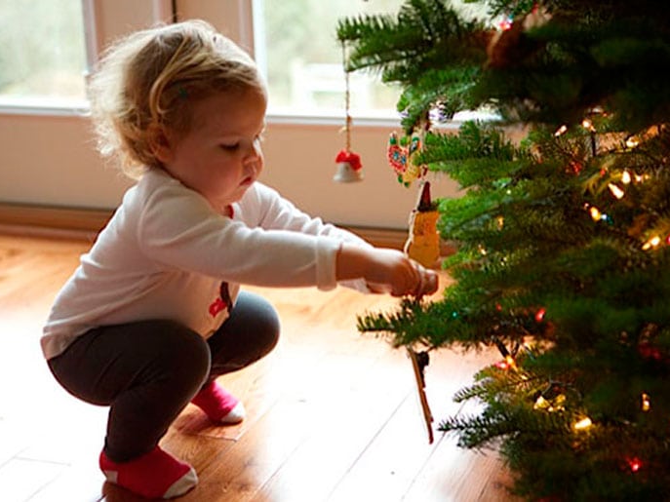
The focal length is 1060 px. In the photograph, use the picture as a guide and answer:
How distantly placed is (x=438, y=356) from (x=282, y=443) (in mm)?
444

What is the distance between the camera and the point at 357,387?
6.41 ft

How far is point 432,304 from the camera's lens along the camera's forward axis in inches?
45.6

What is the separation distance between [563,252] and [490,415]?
0.81ft

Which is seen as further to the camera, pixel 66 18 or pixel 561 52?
pixel 66 18

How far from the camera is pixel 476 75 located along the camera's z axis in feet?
3.42

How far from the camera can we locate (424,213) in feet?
4.66

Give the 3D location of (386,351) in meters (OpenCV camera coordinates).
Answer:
(0.10, 0.20, 2.12)

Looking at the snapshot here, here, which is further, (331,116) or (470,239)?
(331,116)

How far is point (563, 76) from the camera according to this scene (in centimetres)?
95

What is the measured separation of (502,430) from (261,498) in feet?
1.62

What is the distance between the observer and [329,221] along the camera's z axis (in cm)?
287

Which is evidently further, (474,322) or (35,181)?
(35,181)

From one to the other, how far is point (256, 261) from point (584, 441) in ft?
1.51

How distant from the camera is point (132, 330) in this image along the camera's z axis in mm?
1557

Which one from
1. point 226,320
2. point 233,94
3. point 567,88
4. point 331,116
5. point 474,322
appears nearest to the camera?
point 567,88

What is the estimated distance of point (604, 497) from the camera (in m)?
1.03

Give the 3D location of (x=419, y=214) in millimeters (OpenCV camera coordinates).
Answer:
(114, -48, 1418)

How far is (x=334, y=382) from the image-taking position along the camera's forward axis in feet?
6.51

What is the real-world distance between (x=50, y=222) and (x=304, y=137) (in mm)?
821

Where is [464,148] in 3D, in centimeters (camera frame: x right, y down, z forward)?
(16, -12, 128)

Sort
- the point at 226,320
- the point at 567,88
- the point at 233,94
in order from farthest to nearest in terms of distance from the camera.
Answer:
the point at 226,320 → the point at 233,94 → the point at 567,88

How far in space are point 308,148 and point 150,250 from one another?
141 cm
